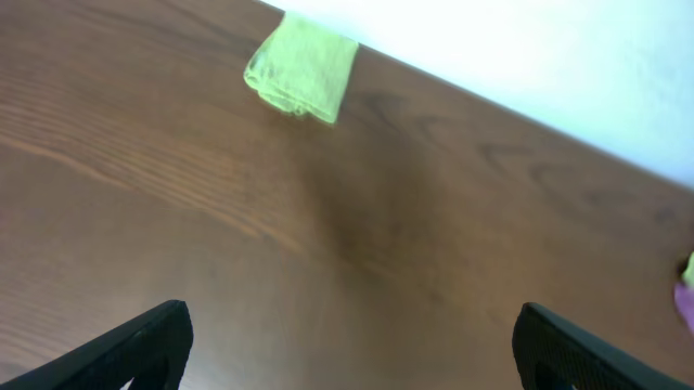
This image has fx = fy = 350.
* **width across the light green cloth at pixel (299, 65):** 0.134 metres
